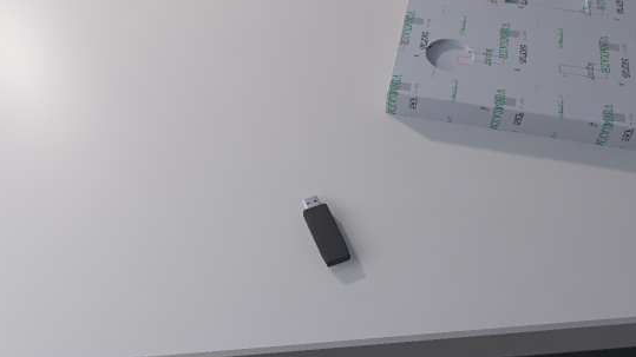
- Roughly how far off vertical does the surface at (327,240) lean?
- 90°
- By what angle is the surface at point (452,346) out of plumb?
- 0°
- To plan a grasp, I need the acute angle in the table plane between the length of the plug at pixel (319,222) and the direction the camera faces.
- 20°
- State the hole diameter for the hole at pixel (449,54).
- 0.03 m
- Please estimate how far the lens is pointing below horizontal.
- 52°
